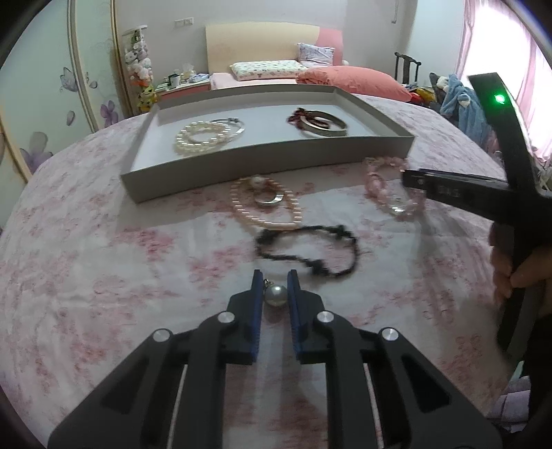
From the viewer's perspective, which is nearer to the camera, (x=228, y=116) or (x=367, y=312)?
(x=367, y=312)

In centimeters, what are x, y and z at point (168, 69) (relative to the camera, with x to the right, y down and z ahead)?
(-105.5, -153.3, 146.6)

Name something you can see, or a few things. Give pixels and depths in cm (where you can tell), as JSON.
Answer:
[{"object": "pink charm bracelet", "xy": [390, 193]}, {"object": "white pearl bracelet", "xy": [203, 136]}, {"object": "ring", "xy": [278, 198]}, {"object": "grey tray", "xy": [276, 162], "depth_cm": 18.5}, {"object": "black bead bracelet", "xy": [310, 252]}]

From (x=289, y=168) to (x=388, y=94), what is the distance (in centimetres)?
140.3

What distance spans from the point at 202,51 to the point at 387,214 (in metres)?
2.27

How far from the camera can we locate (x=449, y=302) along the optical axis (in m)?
0.12

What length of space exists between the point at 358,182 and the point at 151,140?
0.26m

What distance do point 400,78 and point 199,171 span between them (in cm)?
290.4

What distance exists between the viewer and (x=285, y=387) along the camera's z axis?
0.292 feet

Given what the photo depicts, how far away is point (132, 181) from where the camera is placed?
0.483 ft

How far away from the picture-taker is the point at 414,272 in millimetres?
133

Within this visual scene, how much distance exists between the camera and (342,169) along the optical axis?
20.6 cm

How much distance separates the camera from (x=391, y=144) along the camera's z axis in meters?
0.20

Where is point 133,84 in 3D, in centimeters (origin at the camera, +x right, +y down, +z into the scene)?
(-132.2, -131.8, 131.1)

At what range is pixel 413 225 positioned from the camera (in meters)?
0.16

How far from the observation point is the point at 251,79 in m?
1.46

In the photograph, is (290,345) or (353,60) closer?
(290,345)
